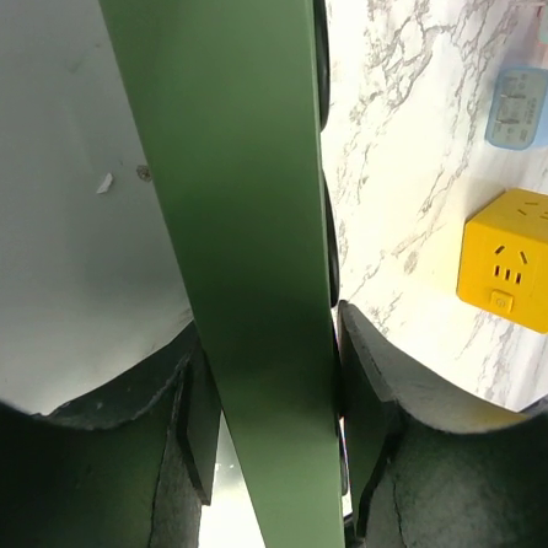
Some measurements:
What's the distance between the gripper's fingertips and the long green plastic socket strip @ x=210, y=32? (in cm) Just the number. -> 9.7
